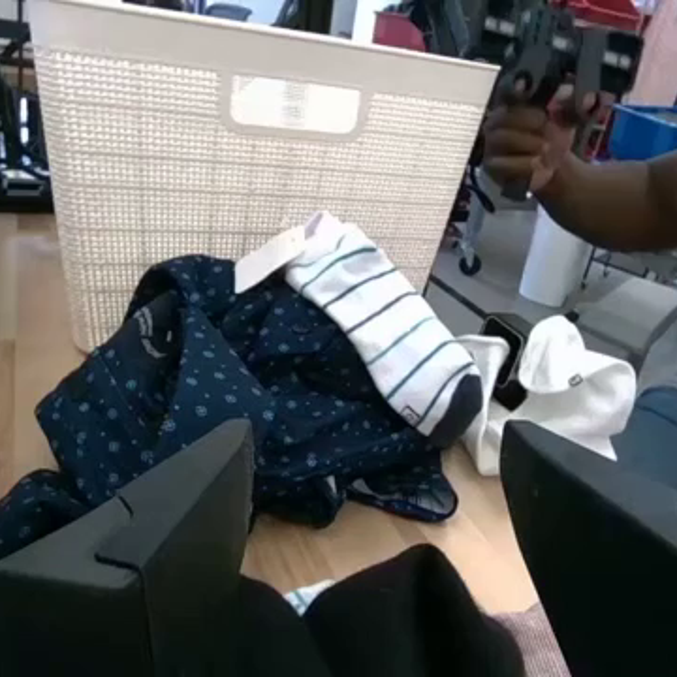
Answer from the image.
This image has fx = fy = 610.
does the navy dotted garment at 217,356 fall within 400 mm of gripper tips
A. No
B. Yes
B
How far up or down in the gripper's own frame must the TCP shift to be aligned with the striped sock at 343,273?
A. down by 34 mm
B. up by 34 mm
A
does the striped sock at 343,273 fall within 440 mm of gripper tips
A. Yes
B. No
A
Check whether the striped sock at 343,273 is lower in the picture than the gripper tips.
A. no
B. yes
A
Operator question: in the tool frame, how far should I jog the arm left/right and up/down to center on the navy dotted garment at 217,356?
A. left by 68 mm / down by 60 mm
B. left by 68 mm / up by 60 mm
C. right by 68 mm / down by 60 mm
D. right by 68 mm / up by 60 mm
A
